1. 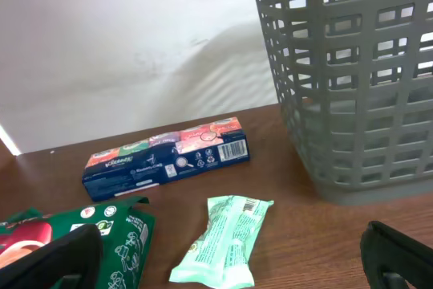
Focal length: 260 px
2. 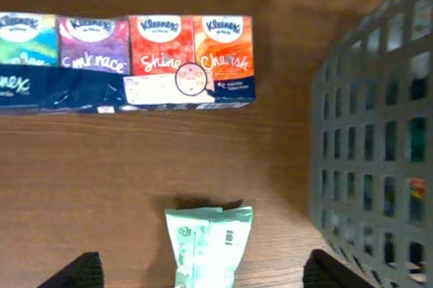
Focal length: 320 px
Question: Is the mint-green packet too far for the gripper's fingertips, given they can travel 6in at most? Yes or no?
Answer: Yes.

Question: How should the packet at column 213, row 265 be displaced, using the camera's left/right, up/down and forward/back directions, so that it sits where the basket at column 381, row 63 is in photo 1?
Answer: Right 5.4in / up 7.1in / back 1.7in.

